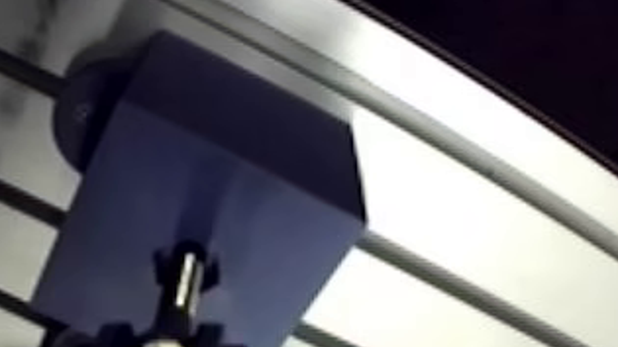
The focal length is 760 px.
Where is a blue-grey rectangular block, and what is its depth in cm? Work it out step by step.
Position in the image: (220, 167)
Edge pixels: (88, 163), (325, 282)
Size in pixels = √((325 - 88)² + (282 - 163)²) = 265 px
Physical size ≈ 7.4 cm
Depth = focal length × physical size / size in pixels = 760 × 7.4 / 265 = 21.2 cm
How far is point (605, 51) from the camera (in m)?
1.155
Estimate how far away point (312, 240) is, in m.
0.207
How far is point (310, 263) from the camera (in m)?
0.211
